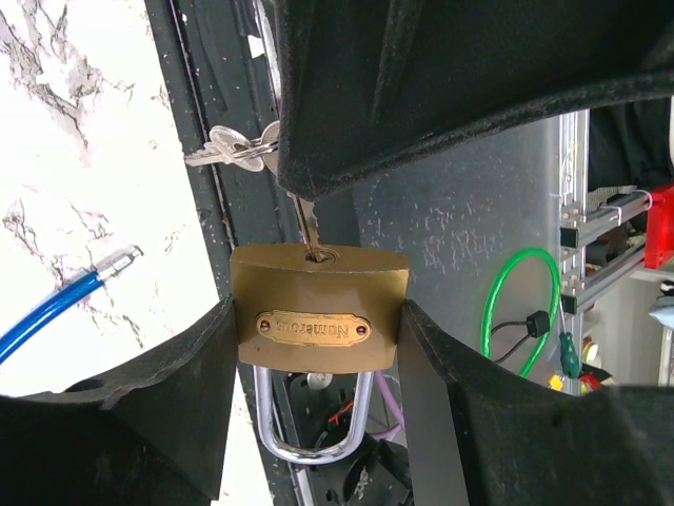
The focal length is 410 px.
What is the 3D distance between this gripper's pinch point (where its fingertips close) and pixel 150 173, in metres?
0.215

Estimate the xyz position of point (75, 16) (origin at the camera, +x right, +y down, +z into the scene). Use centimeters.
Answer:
(-16.7, -15.3, 25.8)

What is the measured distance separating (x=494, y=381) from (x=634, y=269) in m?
0.878

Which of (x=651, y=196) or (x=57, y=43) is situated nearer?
(x=57, y=43)

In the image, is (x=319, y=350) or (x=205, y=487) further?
(x=319, y=350)

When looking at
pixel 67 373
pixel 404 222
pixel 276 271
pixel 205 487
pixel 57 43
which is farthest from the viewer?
pixel 404 222

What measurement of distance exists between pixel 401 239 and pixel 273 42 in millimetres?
230

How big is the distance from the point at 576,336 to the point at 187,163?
69.9cm

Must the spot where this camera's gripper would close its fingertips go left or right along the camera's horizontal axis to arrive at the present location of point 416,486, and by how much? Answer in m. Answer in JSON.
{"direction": "right", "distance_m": 0.027}

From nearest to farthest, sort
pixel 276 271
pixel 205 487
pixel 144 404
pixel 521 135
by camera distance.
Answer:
pixel 144 404 → pixel 205 487 → pixel 276 271 → pixel 521 135

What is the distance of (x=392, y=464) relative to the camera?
0.347 m

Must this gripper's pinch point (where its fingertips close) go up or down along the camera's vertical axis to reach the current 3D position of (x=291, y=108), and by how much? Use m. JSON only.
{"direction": "up", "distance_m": 0.053}

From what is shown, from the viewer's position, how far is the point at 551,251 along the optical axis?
639 mm

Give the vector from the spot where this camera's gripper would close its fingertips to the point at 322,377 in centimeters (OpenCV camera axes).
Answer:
(-1.1, 10.3, 26.9)

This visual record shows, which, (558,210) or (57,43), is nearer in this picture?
(57,43)

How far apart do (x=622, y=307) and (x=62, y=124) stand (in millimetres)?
2432

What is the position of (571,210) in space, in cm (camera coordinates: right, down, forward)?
(36.6, -7.5, 64.8)

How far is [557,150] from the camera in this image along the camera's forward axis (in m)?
0.604

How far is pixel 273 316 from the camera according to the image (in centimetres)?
13.4

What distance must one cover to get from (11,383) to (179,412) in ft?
0.887

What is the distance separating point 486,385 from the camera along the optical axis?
0.243ft

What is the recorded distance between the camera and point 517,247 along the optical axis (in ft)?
1.912

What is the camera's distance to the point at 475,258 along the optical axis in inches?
20.90

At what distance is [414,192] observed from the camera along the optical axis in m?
0.450

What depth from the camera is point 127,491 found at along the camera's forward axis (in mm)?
67

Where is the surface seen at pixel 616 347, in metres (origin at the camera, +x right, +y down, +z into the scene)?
(1.475, 0.475, 2.175)

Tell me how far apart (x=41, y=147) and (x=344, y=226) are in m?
0.246
